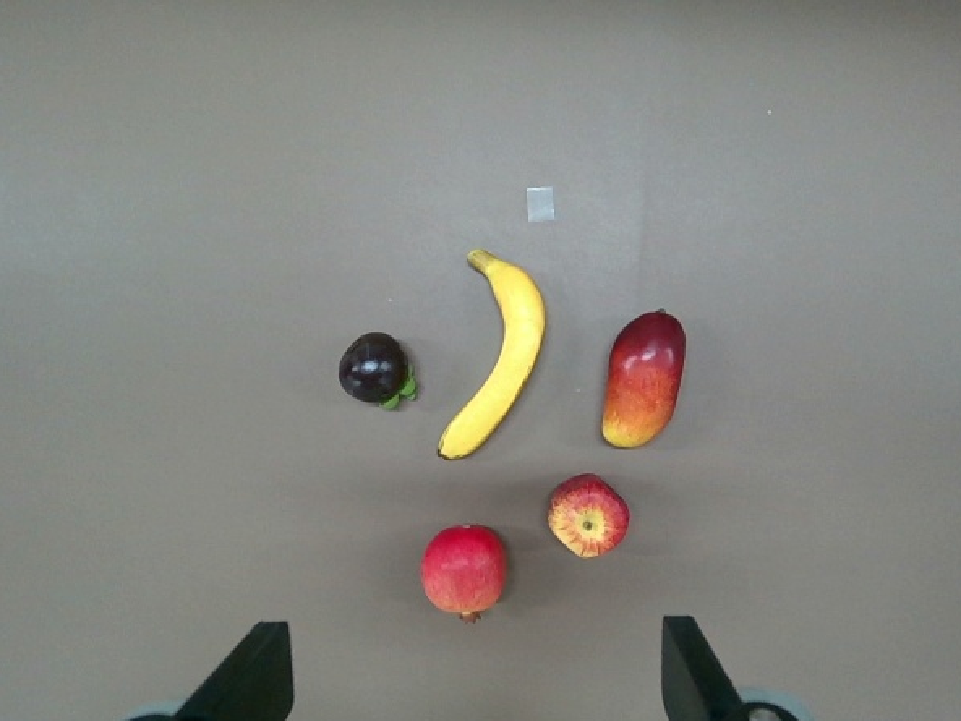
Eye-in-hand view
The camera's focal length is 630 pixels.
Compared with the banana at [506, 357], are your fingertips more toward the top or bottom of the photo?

bottom

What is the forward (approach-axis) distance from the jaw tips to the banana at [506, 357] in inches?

15.2

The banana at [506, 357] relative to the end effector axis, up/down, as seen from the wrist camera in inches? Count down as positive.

-2.4

